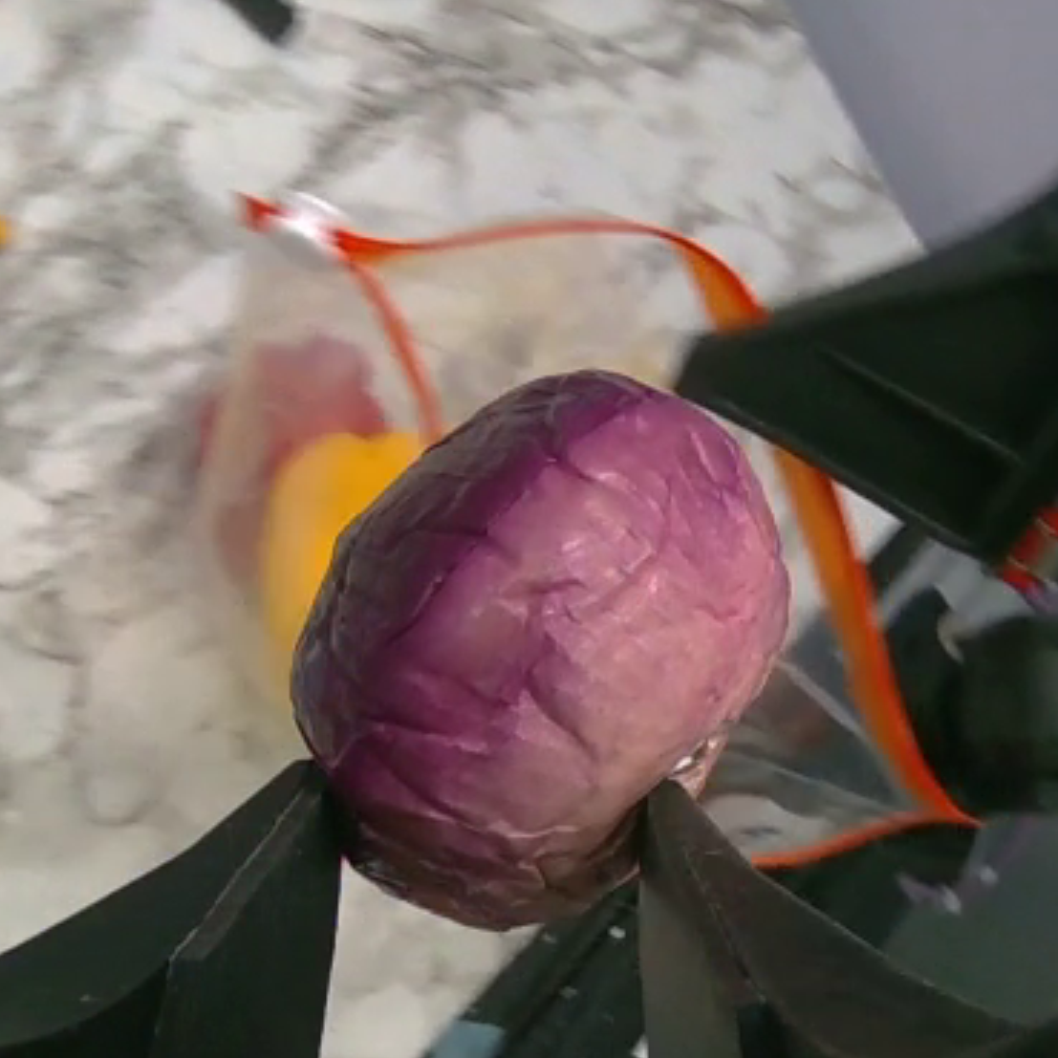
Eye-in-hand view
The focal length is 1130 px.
1. width of the purple-pink food at column 546, row 646?
(A) 7 cm
(B) 13 cm
(C) 4 cm
(D) 23 cm
A
